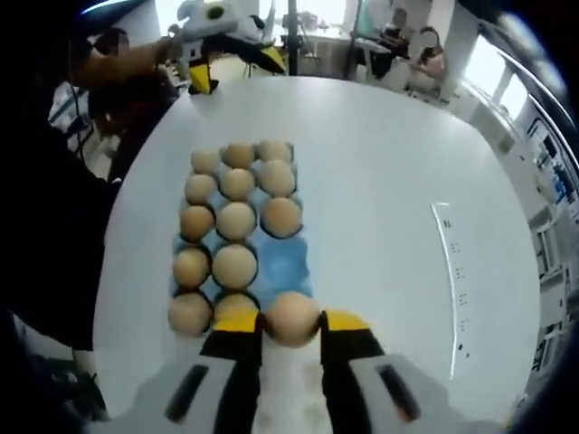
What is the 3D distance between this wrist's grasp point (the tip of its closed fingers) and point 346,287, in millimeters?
83

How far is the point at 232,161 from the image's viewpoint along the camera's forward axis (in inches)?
8.48

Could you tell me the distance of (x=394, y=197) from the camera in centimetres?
24.6

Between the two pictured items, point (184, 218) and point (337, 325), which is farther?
point (184, 218)

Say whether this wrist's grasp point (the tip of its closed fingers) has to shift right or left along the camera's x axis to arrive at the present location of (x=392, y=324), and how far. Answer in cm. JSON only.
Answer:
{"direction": "right", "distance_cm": 10.5}

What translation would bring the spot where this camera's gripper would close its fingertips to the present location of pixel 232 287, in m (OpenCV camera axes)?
(-0.063, 0.001, 0.027)

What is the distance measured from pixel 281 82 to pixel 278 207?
0.39 meters

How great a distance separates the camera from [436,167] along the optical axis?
0.28 m

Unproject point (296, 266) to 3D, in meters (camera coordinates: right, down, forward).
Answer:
(0.004, 0.041, 0.178)

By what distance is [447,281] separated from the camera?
196 mm

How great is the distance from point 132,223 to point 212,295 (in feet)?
0.61

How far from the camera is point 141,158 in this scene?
0.873 ft

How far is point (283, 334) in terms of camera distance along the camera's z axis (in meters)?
0.09

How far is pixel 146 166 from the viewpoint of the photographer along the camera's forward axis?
0.26m

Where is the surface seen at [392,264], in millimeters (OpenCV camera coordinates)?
(123, 51, 206)

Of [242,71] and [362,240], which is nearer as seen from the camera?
[362,240]

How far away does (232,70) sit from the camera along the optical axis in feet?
1.38

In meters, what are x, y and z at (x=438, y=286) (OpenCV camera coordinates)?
(0.201, 0.087, 0.194)

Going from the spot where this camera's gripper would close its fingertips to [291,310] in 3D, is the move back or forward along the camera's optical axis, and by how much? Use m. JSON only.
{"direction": "back", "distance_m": 0.028}

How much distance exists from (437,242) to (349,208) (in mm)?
150

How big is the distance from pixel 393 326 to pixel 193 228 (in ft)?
0.81

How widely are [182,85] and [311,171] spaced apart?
526mm

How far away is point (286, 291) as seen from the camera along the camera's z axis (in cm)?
16.6

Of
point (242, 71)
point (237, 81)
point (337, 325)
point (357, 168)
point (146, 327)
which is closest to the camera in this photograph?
point (337, 325)

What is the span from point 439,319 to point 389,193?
0.646ft

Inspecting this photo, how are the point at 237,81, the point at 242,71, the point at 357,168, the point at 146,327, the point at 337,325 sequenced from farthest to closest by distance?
1. the point at 242,71
2. the point at 237,81
3. the point at 357,168
4. the point at 146,327
5. the point at 337,325

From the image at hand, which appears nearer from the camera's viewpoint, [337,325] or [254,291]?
[337,325]
